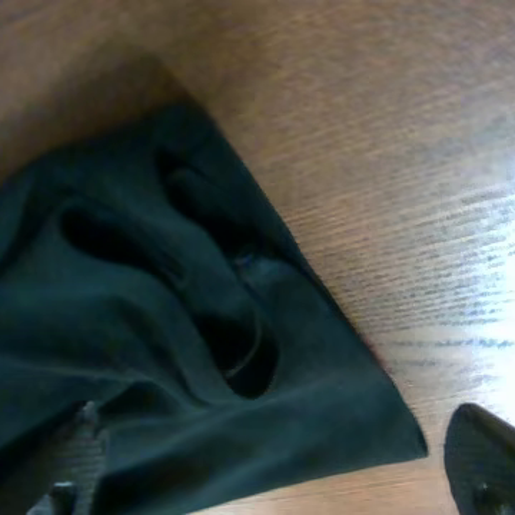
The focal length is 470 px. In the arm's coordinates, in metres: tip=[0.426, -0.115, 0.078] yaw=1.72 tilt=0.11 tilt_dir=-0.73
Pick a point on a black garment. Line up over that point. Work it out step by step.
Black garment: at (120, 291)
Where the gripper would land: (294, 242)
Offset right in the picture ≈ -0.058 m
Offset up in the picture ≈ -0.011 m
Picture right, in the arm's axes = (cos(yaw), sin(yaw)) = (cos(1.72), sin(1.72)) = (-0.149, 0.989)
Picture up, in the arm's axes = (-sin(yaw), cos(yaw)) = (-0.989, -0.149)
Move = offset right × picture right + offset up × picture up = -0.058 × (-0.149, 0.989) + (-0.011) × (-0.989, -0.149) = (0.020, -0.056) m
Goal = tip + move = (0.426, -0.115) + (0.020, -0.056) = (0.446, -0.171) m
Distance to move = √(0.020² + (-0.056)²) = 0.059 m
Already lined up (within 0.02 m)? 0.059 ≥ 0.02, so no
